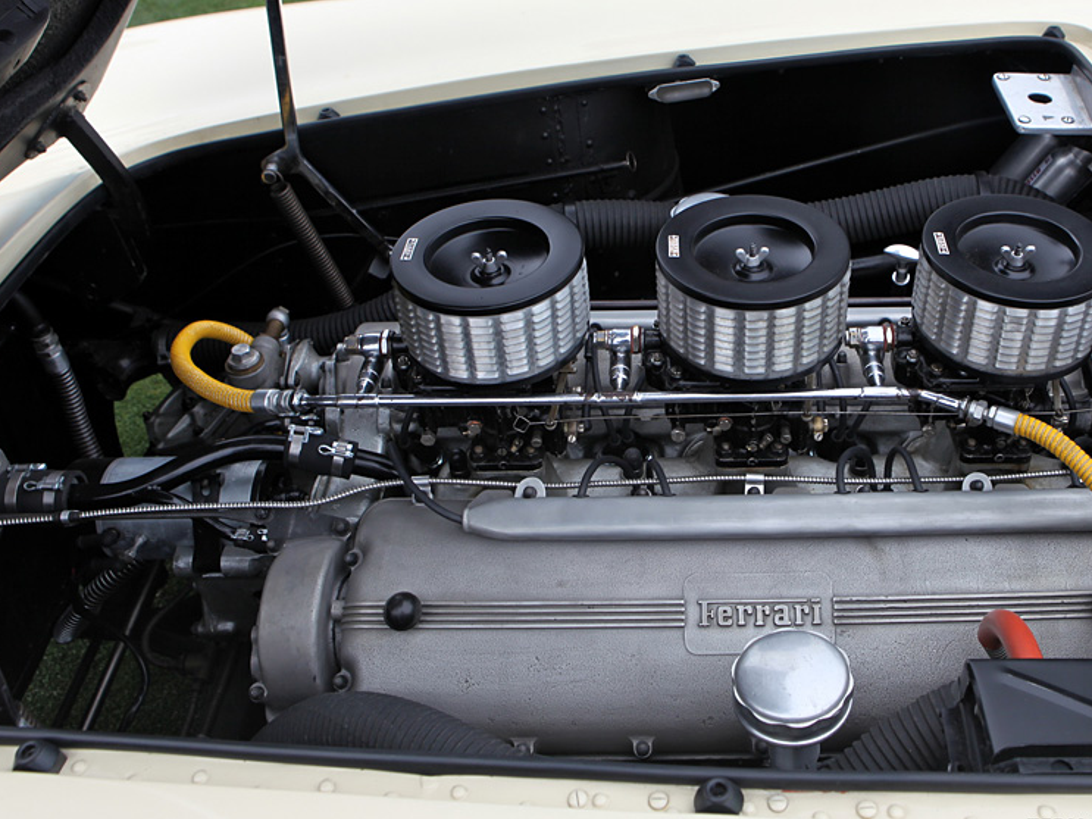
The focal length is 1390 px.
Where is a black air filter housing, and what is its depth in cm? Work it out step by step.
Position in the image: (493, 291)
Edges: (397, 291), (588, 290)
Span in pixels = sqrt((588 - 397)^2 + (291 - 290)^2) = 191 px
Physical span ≈ 14.1 cm
Depth = focal length * physical span / span in pixels = 1390 * 14.1 / 191 = 102.6 cm
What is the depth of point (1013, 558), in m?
1.006
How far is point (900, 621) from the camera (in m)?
0.988
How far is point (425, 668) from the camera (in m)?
0.991
